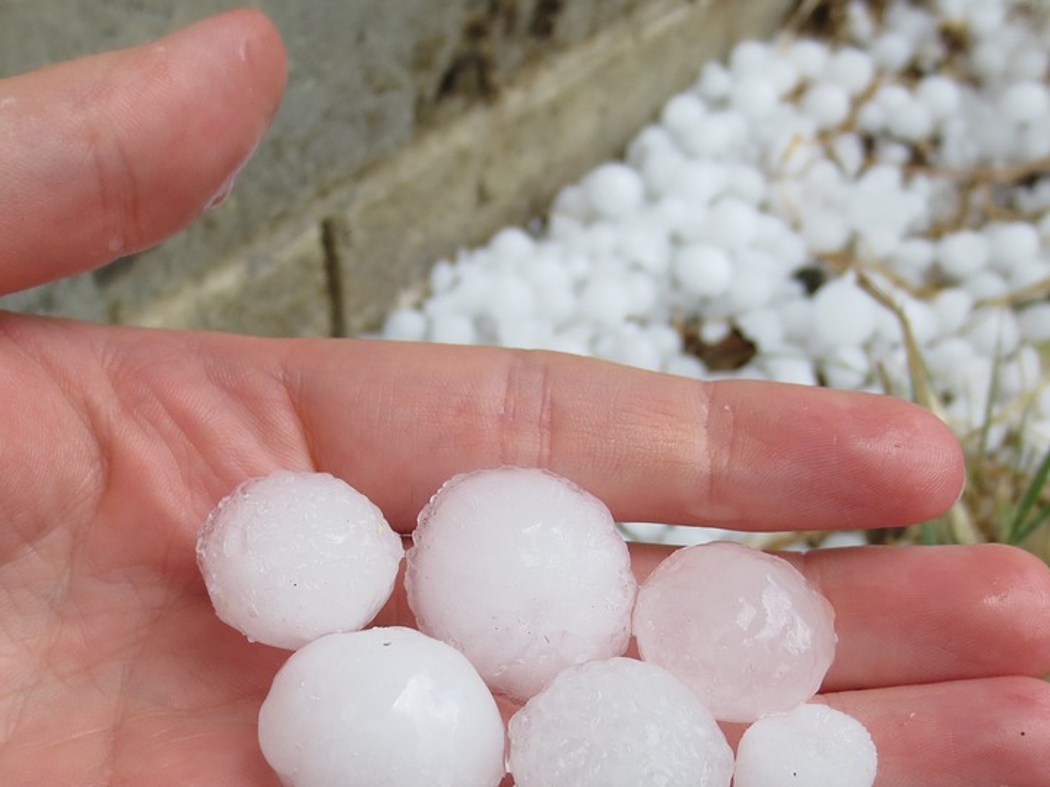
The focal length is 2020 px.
How far away does pixel (624,389) sit from the point where this was shot?
(A) 48.2 cm
(B) 95.8 cm
(C) 24.2 cm
Answer: C
Need depth of the round ice ball @ (383,733) from the camera.
(A) 4.8 cm
(B) 10.0 cm
(C) 21.0 cm
Answer: C
What's the z-distance of pixel (121,78) from the camera?
(A) 22.3 cm
(B) 12.0 cm
(C) 6.4 cm
Answer: A
